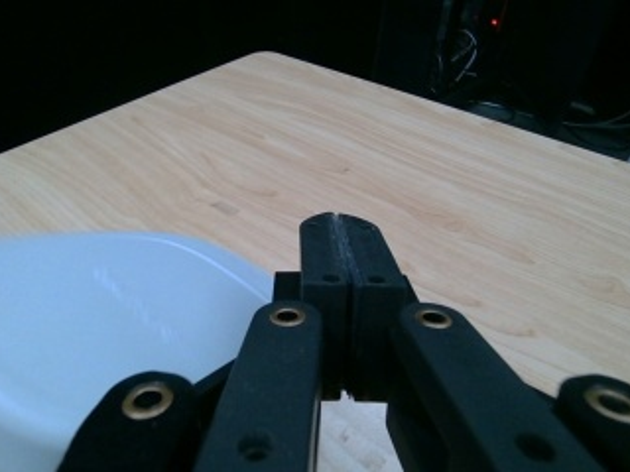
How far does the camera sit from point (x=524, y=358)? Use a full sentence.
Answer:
In this image, the depth of point (x=524, y=358) is roughly 0.244 m.
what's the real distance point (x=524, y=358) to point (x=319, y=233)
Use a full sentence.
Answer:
Measured point to point, point (x=524, y=358) and point (x=319, y=233) are 0.194 m apart.
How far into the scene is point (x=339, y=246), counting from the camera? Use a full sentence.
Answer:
Point (x=339, y=246) has a depth from the camera of 0.097 m.
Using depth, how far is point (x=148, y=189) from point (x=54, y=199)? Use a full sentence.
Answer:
Measured point to point, point (x=148, y=189) and point (x=54, y=199) are 0.078 m apart.
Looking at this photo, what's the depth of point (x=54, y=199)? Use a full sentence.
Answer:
The depth of point (x=54, y=199) is 0.350 m.
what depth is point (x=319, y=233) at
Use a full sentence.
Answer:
The distance from the camera to point (x=319, y=233) is 0.105 m.
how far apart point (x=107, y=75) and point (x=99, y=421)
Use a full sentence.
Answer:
From point (x=107, y=75) to point (x=99, y=421) it is 0.856 m.
